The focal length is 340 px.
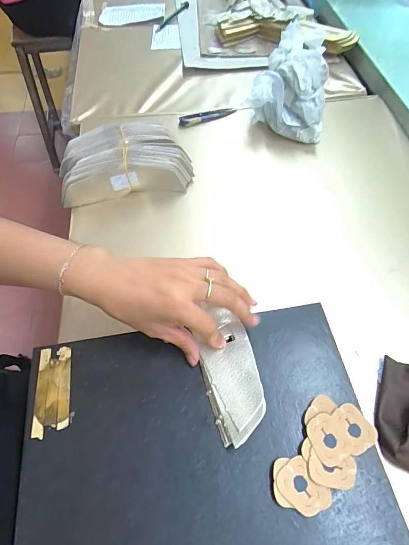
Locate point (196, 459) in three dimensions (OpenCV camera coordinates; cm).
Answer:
(-0.7, 16.0, 28.9)

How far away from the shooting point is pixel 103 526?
265mm

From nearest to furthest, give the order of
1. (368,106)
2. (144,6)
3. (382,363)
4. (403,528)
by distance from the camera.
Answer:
(403,528), (382,363), (368,106), (144,6)

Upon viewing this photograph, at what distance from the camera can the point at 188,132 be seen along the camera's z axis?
54.4cm

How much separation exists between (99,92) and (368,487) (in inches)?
30.16

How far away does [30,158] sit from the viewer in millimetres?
1563

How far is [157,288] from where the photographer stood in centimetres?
28.4

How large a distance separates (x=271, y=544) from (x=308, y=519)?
0.114 ft

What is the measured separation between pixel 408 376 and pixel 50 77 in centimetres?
220.0

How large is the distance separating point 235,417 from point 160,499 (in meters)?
0.088

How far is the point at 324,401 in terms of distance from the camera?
30.9cm

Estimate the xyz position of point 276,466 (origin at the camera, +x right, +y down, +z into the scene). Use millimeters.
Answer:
(60, 163, 283)

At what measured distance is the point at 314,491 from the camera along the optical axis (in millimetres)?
274

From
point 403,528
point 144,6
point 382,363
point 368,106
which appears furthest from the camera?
point 144,6

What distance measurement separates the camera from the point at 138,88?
2.118ft

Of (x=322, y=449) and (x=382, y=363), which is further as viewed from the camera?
(x=382, y=363)

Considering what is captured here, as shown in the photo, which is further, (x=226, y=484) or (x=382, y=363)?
(x=382, y=363)

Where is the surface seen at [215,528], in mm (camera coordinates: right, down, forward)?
(9, 201, 264)

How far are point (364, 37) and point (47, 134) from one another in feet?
4.032

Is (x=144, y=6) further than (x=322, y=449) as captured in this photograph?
Yes

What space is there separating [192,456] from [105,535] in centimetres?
8.6

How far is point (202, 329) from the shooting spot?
0.289 meters

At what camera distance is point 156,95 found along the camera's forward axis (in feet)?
2.007
